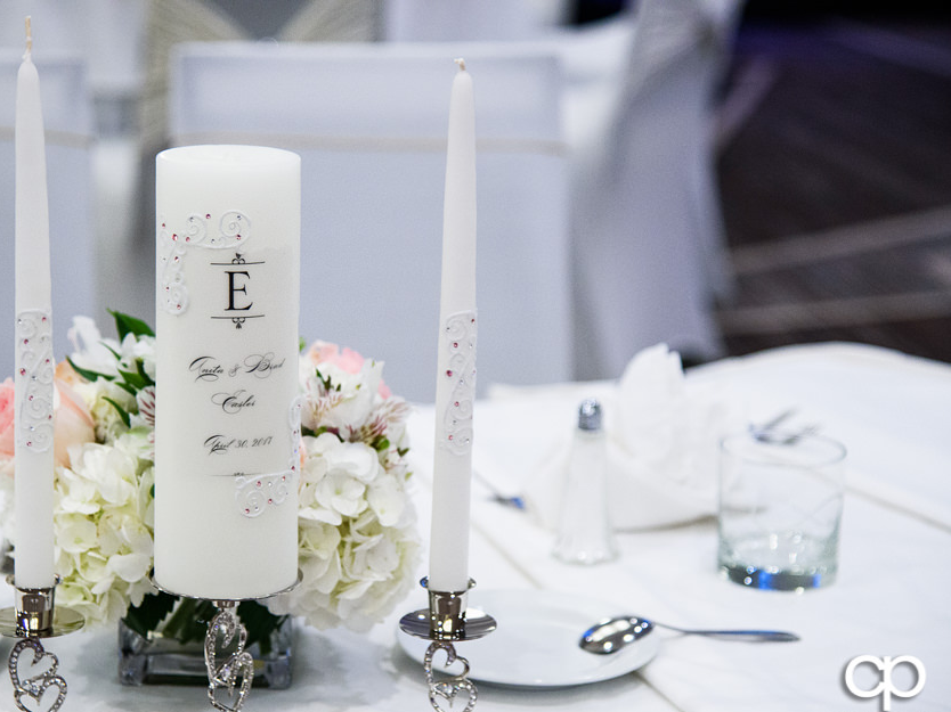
**Question:** What would you say the width of the folded white napkin is? Report lengths in millimeters.
**Answer:** 125 mm

**Question:** What would you say the width of the white chair cover located at (404, 189) is? Report lengths in millimeters.
**Answer:** 428 mm

**Question:** Please compute the straight-line distance between the folded white napkin located at (649, 447) and the glass vase located at (190, 659). Report lengths in millimeters.
**Answer:** 434 mm

**Question:** How far off is the silver spoon from whoever took this picture? Report lengths in millimeters.
**Answer:** 1136 mm

**Question:** Measure the glass vase for me, longest side. Report lengths in millimeters.
**Answer:** 103 mm

**Question:** wondering how long the white plate located at (538, 641) is
Report lengths in millimeters.
**Answer:** 163 mm

**Question:** The glass vase and the white chair cover located at (404, 189): which of them is farther from the lens?
**Answer:** the white chair cover

